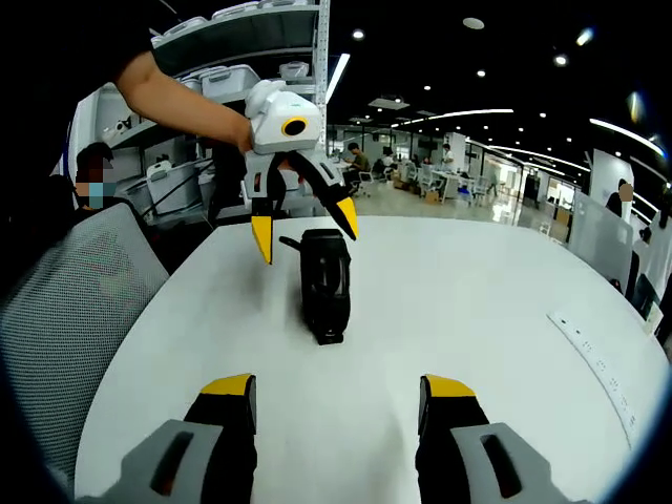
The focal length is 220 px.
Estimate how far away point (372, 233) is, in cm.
46.2
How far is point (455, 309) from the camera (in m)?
0.241
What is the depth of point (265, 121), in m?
0.180
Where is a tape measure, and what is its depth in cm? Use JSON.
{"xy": [327, 273], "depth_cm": 19.1}
